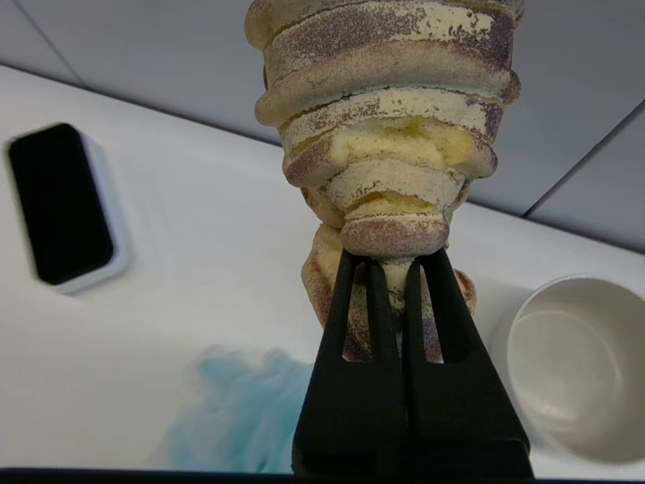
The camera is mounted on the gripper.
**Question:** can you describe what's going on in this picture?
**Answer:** a black gripper is in the middle of the view with a worn, ridged object in purple-brown and cream at its tips. around it on a white surface are a black and white rounded block, some crumpled light blue material and a whitish round container. grey panels run along the back.

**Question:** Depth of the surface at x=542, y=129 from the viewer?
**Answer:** 27.6 cm

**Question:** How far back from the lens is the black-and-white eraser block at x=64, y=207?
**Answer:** 34.7 cm

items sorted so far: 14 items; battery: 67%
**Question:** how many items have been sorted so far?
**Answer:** 14 items have been sorted so far.

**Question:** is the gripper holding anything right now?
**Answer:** yeah, it looks to be gripping a worn, ridged, spongy-looking thing with purple-brown and cream colouring.

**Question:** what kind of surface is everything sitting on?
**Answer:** a plain white tabletop

